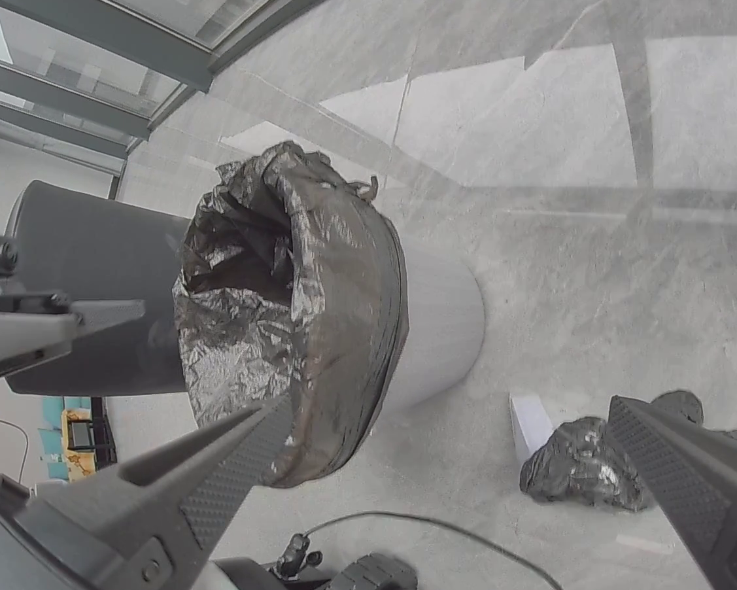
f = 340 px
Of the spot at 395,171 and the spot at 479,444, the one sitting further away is the spot at 395,171.
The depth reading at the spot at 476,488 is 14.0 inches.
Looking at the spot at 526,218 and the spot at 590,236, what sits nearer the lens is the spot at 590,236.
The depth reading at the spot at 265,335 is 12.3 inches.
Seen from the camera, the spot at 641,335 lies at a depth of 9.6 inches.
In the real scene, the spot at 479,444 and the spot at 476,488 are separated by 2.2 inches, point to point.
